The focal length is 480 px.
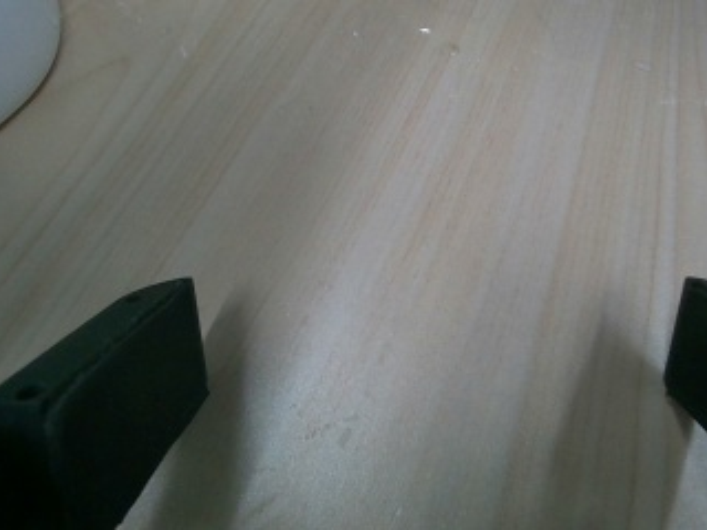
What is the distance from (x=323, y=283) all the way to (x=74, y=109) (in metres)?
0.087

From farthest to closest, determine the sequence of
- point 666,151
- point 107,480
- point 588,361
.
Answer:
point 666,151 > point 588,361 > point 107,480

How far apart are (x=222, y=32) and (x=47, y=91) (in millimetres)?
51

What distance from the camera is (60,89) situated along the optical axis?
138 millimetres

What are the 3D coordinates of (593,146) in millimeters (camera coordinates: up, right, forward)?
(31, 62, 120)

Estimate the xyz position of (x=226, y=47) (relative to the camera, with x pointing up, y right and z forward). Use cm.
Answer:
(6.4, -3.7, 14.3)

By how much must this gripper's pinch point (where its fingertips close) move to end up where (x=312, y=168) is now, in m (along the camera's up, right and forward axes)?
(0.032, -0.028, 0.009)

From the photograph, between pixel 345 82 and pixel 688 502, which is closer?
pixel 688 502

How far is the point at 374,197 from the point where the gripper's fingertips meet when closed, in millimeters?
27

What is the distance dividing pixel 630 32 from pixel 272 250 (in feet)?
0.415

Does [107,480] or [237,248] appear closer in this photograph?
[107,480]

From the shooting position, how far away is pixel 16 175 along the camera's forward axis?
12.5cm

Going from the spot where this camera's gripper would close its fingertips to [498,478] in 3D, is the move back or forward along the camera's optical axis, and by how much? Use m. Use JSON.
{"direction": "back", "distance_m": 0.026}

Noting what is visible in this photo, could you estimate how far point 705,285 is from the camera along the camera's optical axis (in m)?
0.071

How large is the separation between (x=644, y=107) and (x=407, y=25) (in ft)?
0.237

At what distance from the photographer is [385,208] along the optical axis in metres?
0.115

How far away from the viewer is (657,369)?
94 millimetres

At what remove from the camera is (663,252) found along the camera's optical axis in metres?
0.106

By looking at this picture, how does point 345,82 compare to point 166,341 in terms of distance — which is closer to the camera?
point 166,341

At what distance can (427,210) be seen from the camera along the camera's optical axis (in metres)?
0.114

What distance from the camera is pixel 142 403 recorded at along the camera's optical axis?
0.236ft

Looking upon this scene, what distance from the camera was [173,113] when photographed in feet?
0.433

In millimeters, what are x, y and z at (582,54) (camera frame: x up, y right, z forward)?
(62, 67, 136)

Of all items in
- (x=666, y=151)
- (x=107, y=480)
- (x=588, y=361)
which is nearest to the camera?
(x=107, y=480)

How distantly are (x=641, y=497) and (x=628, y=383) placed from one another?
21 millimetres

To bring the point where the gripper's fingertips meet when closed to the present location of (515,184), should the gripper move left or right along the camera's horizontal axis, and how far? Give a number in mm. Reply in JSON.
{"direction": "right", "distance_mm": 23}

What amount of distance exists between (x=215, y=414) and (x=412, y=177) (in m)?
0.070
